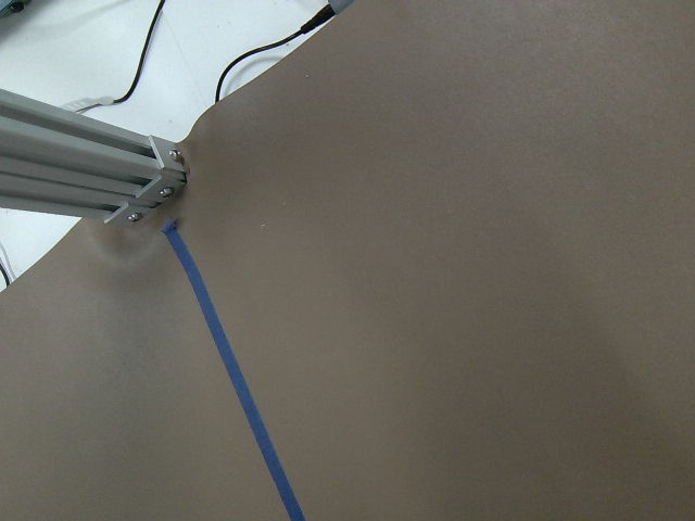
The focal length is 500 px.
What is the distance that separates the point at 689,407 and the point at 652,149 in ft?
0.40

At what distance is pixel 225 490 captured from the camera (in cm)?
33.5

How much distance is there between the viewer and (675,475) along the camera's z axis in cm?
23.3

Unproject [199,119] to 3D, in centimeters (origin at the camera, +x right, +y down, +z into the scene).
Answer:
(-10.4, -9.7, 34.9)

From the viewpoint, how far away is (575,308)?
253 mm

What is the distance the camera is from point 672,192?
0.24 meters

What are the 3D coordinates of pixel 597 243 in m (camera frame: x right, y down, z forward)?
(0.125, -0.007, 0.250)

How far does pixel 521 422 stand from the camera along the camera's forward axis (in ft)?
0.86

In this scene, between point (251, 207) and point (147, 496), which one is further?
point (147, 496)

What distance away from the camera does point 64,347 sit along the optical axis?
402 millimetres

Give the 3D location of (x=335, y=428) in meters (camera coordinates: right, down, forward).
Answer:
(-0.008, 0.103, 0.304)

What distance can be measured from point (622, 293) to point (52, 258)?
0.41m

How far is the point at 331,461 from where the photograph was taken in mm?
304

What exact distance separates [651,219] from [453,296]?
10.3 cm

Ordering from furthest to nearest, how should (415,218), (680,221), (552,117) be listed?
(415,218)
(552,117)
(680,221)

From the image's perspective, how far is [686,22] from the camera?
0.24m

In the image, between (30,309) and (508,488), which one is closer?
(508,488)

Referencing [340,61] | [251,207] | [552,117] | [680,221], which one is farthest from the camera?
[251,207]

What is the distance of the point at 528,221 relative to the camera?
26.3 centimetres

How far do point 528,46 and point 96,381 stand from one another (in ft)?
1.24

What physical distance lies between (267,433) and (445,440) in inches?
4.57

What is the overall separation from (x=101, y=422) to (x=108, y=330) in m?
0.07

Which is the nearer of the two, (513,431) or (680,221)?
(680,221)
